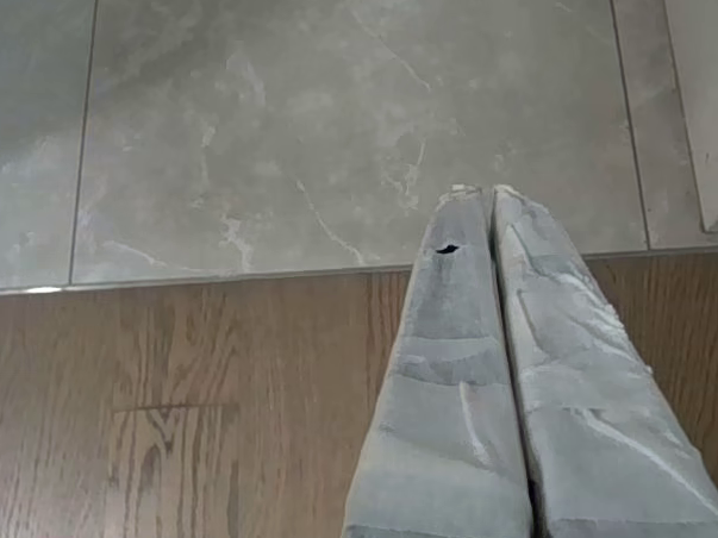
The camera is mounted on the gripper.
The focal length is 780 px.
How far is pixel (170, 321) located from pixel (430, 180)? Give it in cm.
Straight line: 31.1 cm.
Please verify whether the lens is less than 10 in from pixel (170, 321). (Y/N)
N
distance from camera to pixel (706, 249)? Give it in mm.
Around 787 mm.
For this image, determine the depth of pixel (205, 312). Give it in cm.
81.9 cm or so.
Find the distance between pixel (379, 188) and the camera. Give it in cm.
Approximately 84.4 cm.
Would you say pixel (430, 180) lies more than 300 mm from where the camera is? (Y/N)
Y
